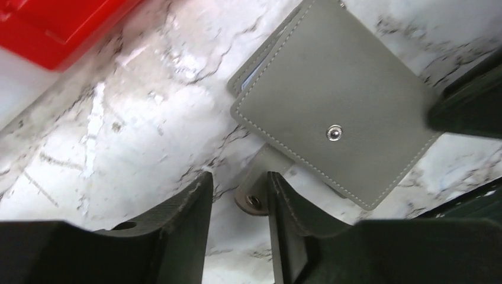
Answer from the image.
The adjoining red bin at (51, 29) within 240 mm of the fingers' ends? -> Yes.
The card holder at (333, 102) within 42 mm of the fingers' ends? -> No.
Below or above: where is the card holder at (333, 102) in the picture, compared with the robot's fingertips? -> Above.
